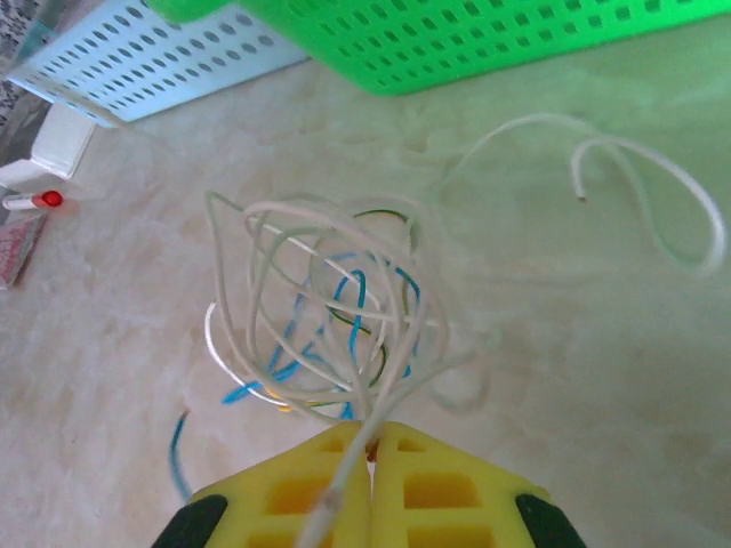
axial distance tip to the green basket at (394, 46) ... 0.108 m
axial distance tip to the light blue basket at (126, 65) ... 0.264 m
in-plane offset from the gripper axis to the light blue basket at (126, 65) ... 0.161 m to the left, then 0.072 m up
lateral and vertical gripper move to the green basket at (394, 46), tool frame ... 0.010 m to the right, then 0.078 m up
